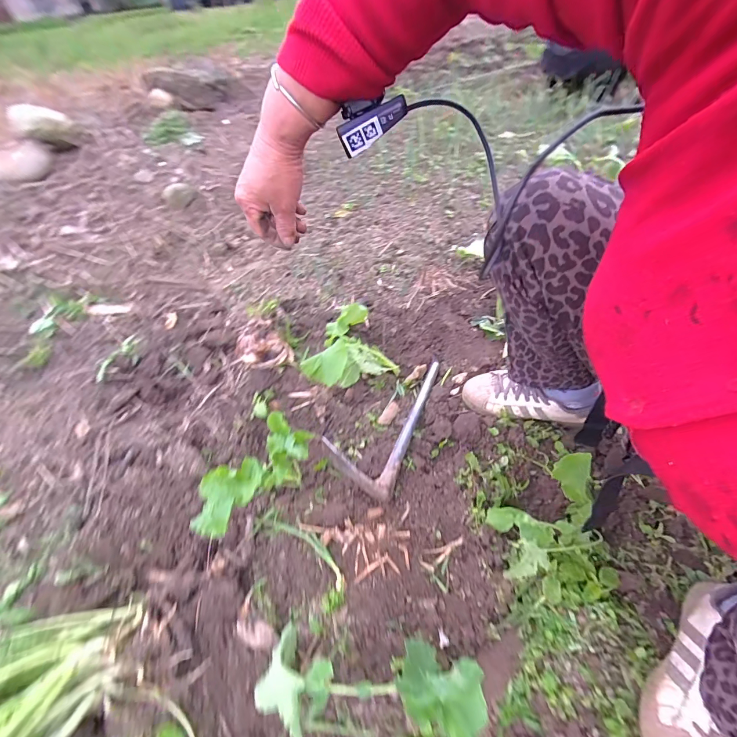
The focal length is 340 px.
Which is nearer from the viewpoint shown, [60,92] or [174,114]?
[60,92]

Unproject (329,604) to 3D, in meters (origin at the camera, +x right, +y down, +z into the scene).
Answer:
(-0.049, 0.301, 0.433)

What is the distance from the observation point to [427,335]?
80.0 cm

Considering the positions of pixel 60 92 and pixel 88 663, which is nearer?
pixel 88 663

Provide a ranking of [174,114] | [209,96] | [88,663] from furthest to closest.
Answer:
[209,96], [174,114], [88,663]

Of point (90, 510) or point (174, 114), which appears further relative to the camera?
point (174, 114)

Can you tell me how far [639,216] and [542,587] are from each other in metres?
0.448

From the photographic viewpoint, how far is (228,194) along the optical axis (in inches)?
54.77

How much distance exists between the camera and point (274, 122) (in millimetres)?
317

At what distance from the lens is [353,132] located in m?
0.328

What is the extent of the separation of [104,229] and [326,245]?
65.9 cm

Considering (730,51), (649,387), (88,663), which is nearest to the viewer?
(730,51)

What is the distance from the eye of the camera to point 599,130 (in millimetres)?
1534

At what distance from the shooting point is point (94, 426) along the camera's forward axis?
2.109 feet

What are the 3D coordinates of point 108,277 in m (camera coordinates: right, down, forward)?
(-0.710, -0.248, 0.928)

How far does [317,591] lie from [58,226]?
3.899 ft

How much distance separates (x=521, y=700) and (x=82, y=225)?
4.655ft

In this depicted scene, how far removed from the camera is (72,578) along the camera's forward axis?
19.24 inches

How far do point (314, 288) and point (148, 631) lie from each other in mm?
766

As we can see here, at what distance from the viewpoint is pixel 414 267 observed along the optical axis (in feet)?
3.109

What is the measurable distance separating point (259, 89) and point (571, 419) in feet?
7.827

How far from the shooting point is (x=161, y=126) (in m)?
1.454

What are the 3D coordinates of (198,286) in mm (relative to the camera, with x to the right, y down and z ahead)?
(-496, -239, 988)
